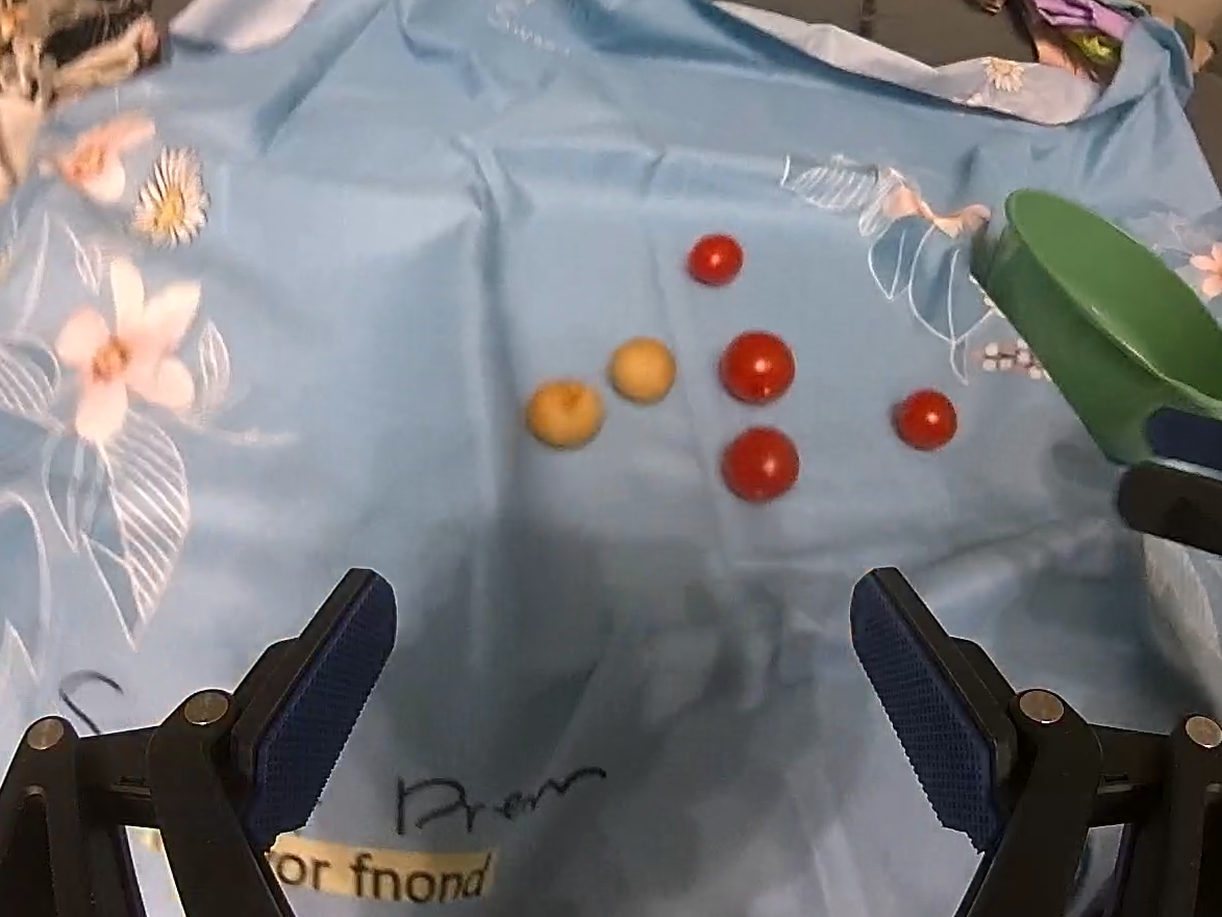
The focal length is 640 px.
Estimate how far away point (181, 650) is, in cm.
14.6
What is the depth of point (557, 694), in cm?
16.4
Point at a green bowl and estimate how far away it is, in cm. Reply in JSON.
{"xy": [1091, 330], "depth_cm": 25.7}
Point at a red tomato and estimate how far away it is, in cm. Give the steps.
Pixel: (762, 463)
Opposite edges: (724, 482), (794, 447)
Apparent span = sqrt((794 - 724)^2 + (482 - 447)^2) = 78 px
Physical span ≈ 2.9 cm
Depth = focal length * physical span / apparent span = 640 * 2.9 / 78 = 23.8 cm
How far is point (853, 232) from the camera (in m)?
0.390
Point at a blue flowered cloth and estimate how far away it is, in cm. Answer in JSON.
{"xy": [431, 156], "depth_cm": 29.4}
